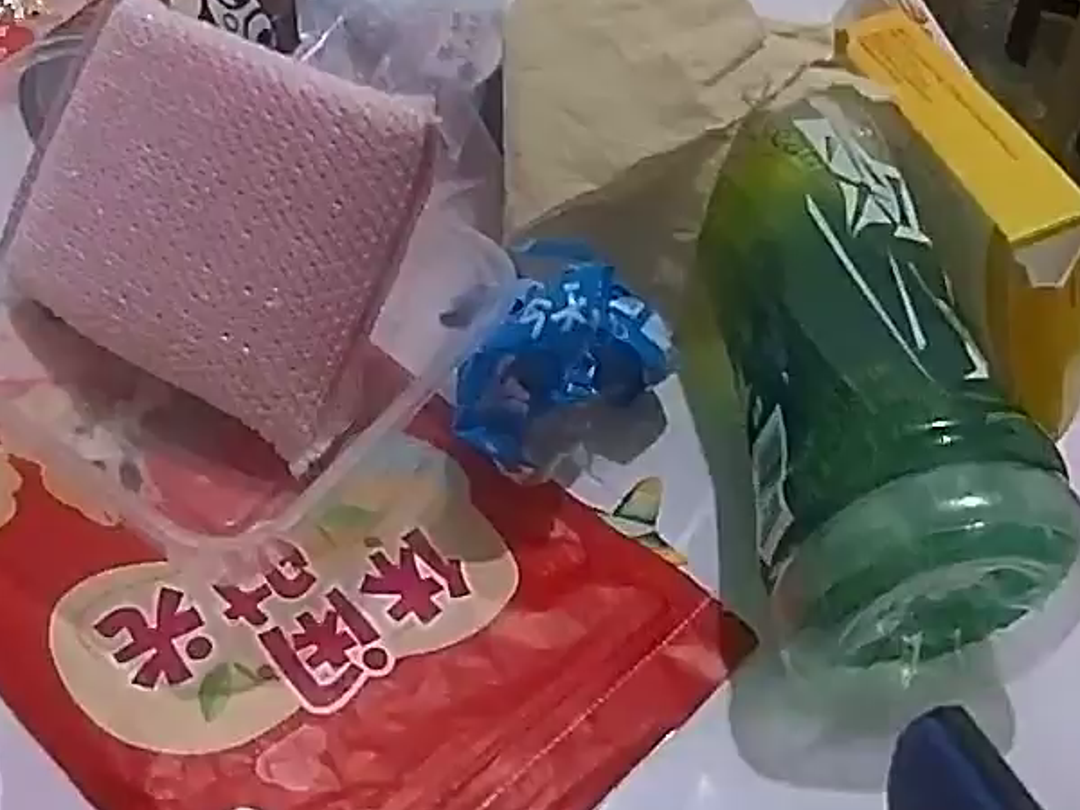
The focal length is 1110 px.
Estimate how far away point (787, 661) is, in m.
0.231
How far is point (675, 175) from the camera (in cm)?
28.5
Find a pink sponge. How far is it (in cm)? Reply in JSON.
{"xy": [213, 218], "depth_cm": 25.2}
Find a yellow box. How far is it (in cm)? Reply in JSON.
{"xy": [1014, 227], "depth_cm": 26.1}
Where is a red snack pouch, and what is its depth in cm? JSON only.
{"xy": [333, 755], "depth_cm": 21.8}
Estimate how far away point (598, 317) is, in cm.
24.3
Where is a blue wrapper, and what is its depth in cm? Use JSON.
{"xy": [573, 341], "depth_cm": 24.5}
